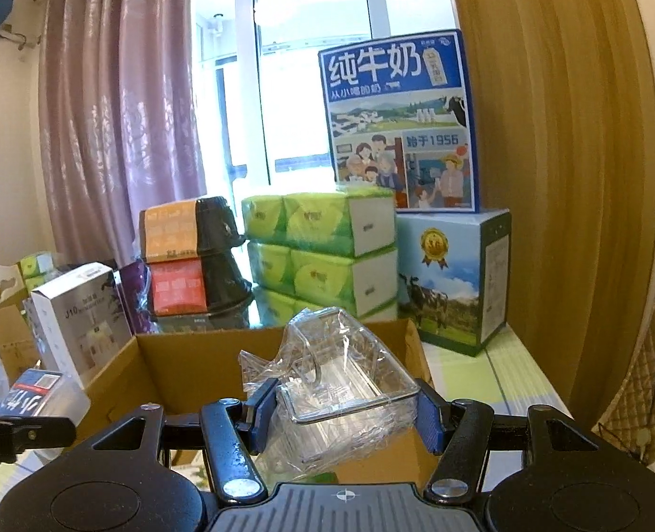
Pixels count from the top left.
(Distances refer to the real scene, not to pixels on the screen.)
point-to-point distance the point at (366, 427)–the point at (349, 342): 4.1 cm
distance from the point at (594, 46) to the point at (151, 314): 100.4 cm
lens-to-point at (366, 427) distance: 11.6 cm
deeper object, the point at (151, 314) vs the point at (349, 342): the point at (151, 314)
